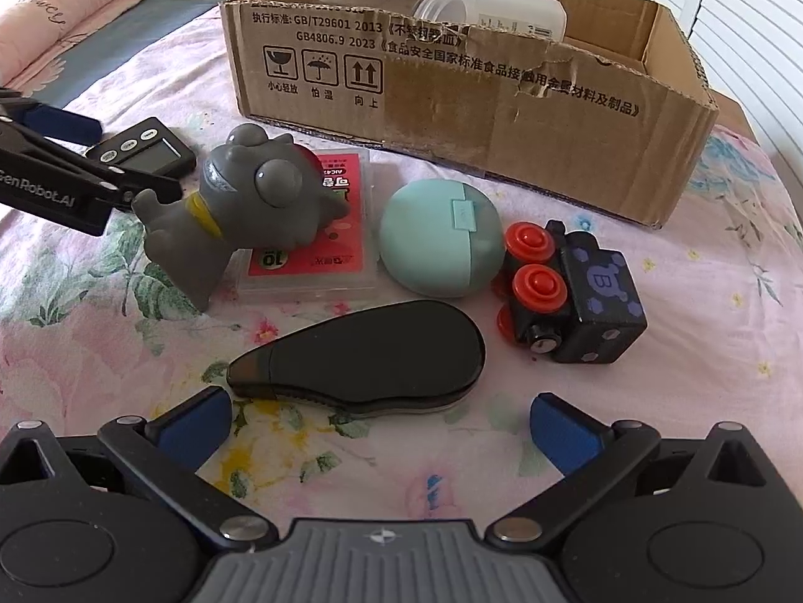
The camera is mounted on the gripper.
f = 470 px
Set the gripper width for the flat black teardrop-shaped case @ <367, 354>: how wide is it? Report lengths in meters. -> 0.036 meters.
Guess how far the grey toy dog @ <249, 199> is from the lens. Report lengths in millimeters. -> 154 millimeters.
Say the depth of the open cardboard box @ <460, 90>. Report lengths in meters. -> 0.195 meters.
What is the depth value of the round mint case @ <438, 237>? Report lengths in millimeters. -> 173 millimeters.
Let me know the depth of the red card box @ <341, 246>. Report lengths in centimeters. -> 18.4 centimeters.
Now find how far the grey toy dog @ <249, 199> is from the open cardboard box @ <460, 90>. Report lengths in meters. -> 0.108 meters.
